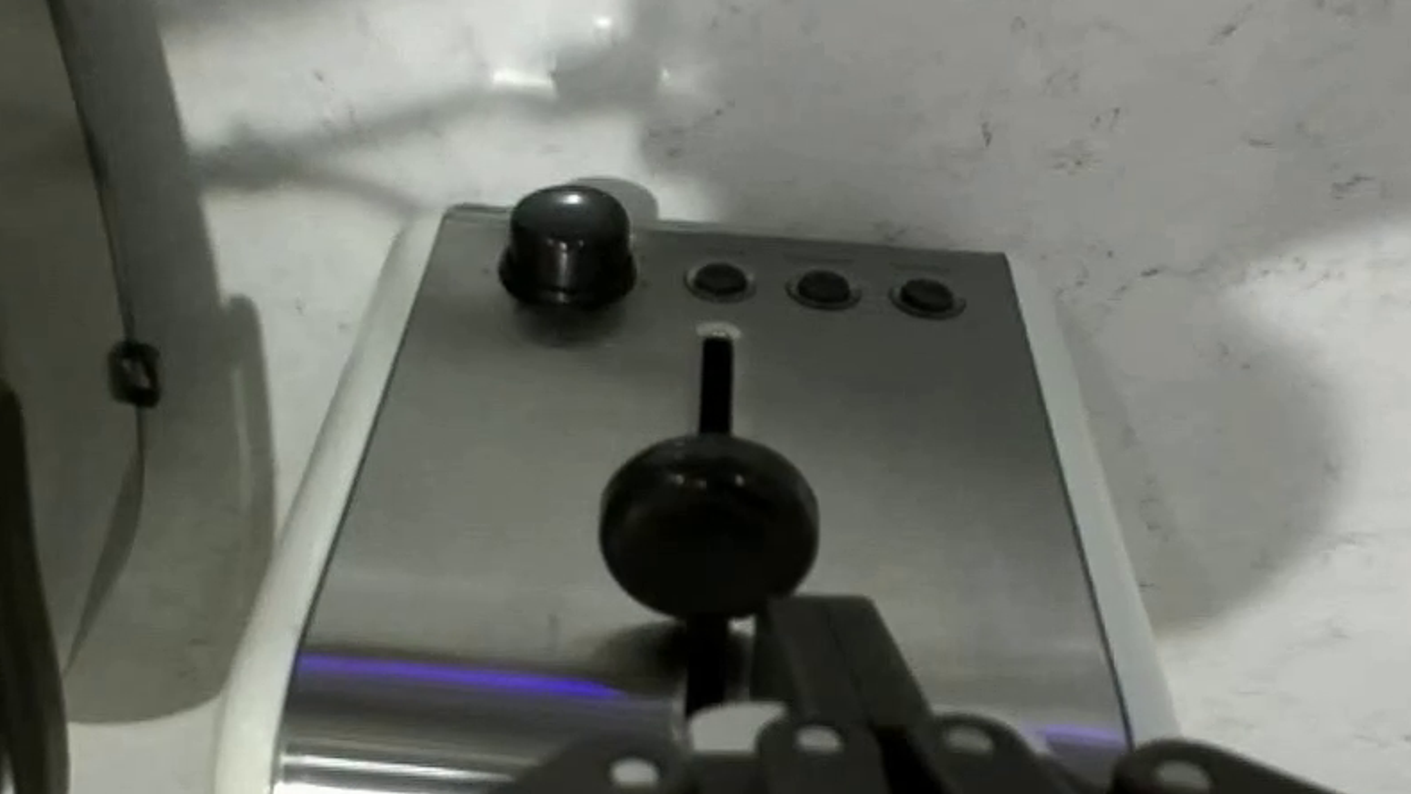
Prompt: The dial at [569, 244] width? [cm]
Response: 2.7 centimeters

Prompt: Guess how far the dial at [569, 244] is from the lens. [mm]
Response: 270 millimeters

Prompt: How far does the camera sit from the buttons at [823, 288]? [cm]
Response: 28.3 centimeters

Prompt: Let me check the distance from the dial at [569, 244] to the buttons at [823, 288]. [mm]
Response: 57 millimeters

